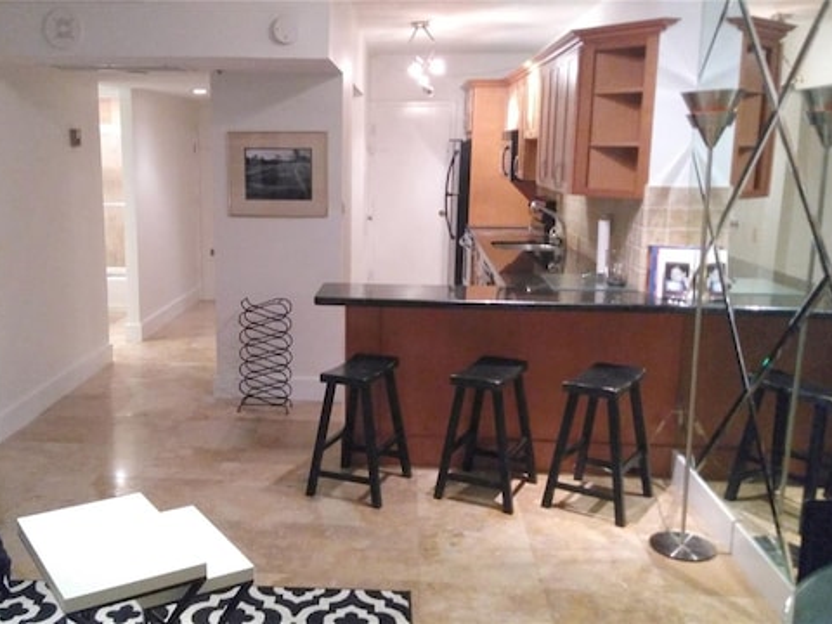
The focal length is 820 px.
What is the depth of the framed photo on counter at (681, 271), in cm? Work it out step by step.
Opposite edges: (646, 272), (726, 272)
True size ≈ 36.0 cm
Size in pixels = 726 - 646 = 80 px
Distance = focal length × true size / size in pixels = 820 × 36.0 / 80 = 369.0 cm
